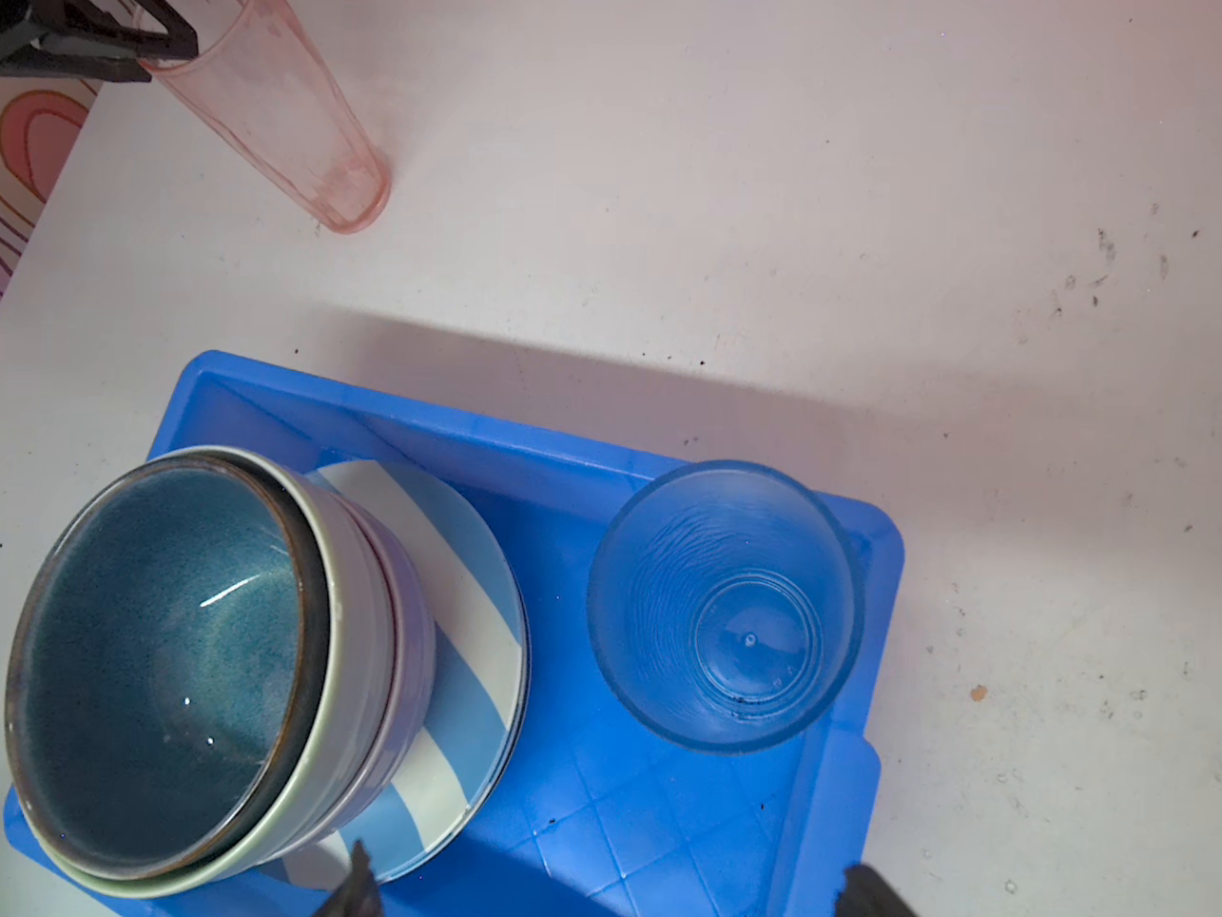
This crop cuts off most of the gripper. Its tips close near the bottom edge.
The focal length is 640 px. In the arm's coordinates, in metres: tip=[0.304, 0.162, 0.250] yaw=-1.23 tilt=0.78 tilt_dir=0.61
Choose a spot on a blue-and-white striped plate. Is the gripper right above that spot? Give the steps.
Blue-and-white striped plate: at (447, 775)
Spot straight below the gripper: (728, 782)
Gap right in the image ≈ -0.130 m
Gap up in the image ≈ 0.005 m
Image right, in the arm's axes = (cos(yaw), sin(yaw)) = (cos(-1.23), sin(-1.23)) = (0.334, -0.942)
Image up, in the arm's axes = (-sin(yaw), cos(yaw)) = (0.942, 0.334)
Move = gap right * image right + gap up * image up = -0.130 * (0.334, -0.942) + 0.005 * (0.942, 0.334) = (-0.039, 0.124) m
New position = tip + move = (0.304, 0.162) + (-0.039, 0.124) = (0.265, 0.286) m
Length of the move = sqrt((-0.039)^2 + 0.124^2) = 0.130 m
Lined up (within 0.02 m)? 0.130 >= 0.02, so no
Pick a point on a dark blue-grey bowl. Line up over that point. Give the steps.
Dark blue-grey bowl: at (174, 625)
Spot straight below the gripper: (728, 782)
Gap right in the image ≈ -0.237 m
Gap up in the image ≈ 0.068 m
Image right, in the arm's axes = (cos(yaw), sin(yaw)) = (cos(-1.23), sin(-1.23)) = (0.334, -0.942)
Image up, in the arm's axes = (-sin(yaw), cos(yaw)) = (0.942, 0.334)
Move = gap right * image right + gap up * image up = -0.237 * (0.334, -0.942) + 0.068 * (0.942, 0.334) = (-0.015, 0.246) m
New position = tip + move = (0.304, 0.162) + (-0.015, 0.246) = (0.289, 0.408) m
Length of the move = sqrt((-0.015)^2 + 0.246^2) = 0.246 m
Already lined up (within 0.02 m)? 0.246 >= 0.02, so no
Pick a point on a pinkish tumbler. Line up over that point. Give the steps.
Pinkish tumbler: at (257, 82)
Spot straight below the gripper: (728, 782)
Gap right in the image ≈ -0.226 m
Gap up in the image ≈ 0.347 m
Image right, in the arm's axes = (cos(yaw), sin(yaw)) = (cos(-1.23), sin(-1.23)) = (0.334, -0.942)
Image up, in the arm's axes = (-sin(yaw), cos(yaw)) = (0.942, 0.334)
Move = gap right * image right + gap up * image up = -0.226 * (0.334, -0.942) + 0.347 * (0.942, 0.334) = (0.251, 0.329) m
New position = tip + move = (0.304, 0.162) + (0.251, 0.329) = (0.555, 0.491) m
Length of the move = sqrt(0.251^2 + 0.329^2) = 0.414 m
Already lined up (within 0.02 m)? 0.414 >= 0.02, so no
